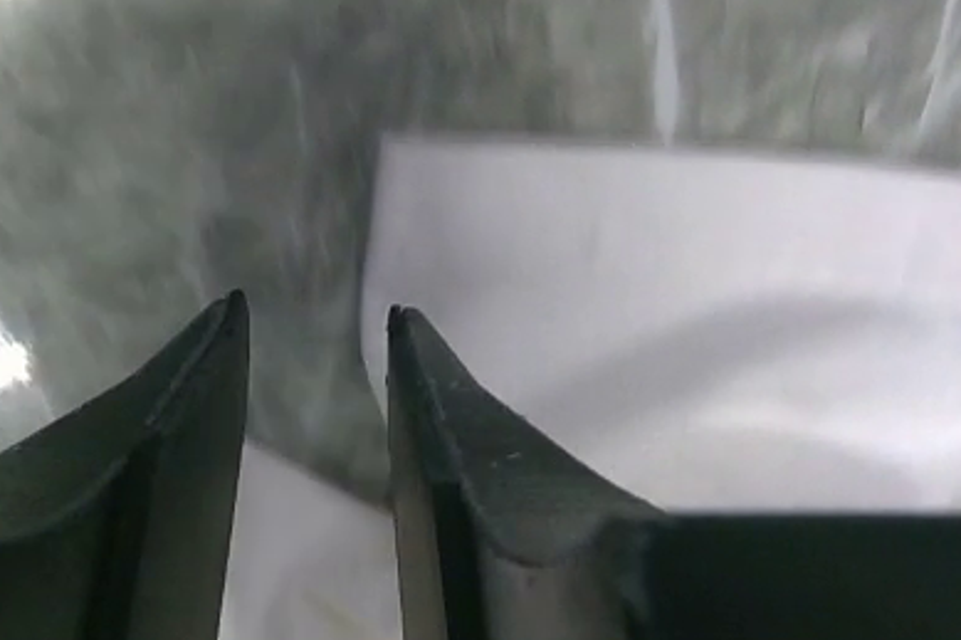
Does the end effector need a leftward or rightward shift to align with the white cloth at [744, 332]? right
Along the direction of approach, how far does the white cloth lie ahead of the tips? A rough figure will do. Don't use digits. twenty-three millimetres
